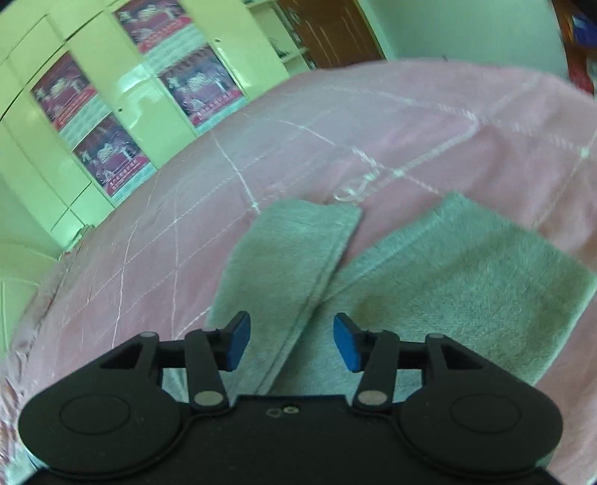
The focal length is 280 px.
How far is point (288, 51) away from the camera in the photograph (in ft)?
5.91

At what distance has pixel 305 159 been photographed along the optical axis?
1.258 ft

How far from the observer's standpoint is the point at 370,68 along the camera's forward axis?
560 mm

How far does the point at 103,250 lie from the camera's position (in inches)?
28.50

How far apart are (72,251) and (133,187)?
67.0 cm

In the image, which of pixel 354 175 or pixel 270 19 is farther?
pixel 270 19

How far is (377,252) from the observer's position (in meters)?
0.18

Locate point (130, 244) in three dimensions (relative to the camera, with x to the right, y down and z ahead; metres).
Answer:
(-0.374, -0.026, 0.563)

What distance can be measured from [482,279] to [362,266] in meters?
0.08

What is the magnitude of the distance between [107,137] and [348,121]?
171.4 cm

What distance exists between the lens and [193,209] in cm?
49.0

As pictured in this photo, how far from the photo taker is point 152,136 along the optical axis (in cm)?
152.2

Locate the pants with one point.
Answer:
(287, 257)

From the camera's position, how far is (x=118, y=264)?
531 millimetres

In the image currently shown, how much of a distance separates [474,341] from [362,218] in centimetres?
13.8

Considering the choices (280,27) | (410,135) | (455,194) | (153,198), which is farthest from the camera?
(280,27)

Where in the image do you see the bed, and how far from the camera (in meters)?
(429, 123), 0.285 meters

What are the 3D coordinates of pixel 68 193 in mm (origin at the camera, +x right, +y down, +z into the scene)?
(-1554, -431, 1435)

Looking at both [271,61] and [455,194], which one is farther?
[271,61]
